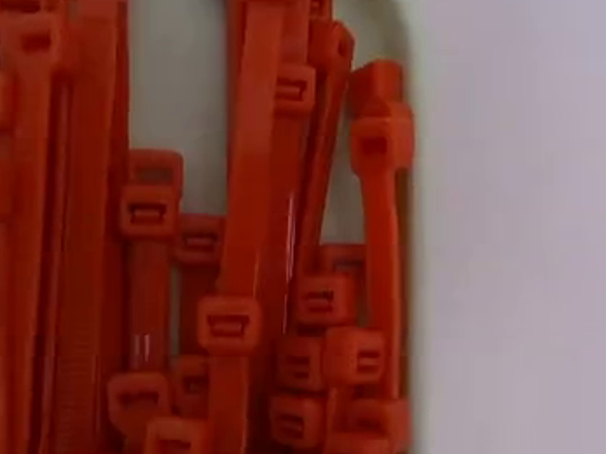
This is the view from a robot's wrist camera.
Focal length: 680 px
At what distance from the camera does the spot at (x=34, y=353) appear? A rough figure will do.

About 4in

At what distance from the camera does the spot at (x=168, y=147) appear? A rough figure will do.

About 5in

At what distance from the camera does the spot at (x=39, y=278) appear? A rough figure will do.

About 4in

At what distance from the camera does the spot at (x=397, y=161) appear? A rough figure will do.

About 4in

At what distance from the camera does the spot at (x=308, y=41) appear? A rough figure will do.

About 5in

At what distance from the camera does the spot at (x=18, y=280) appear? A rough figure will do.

About 4in

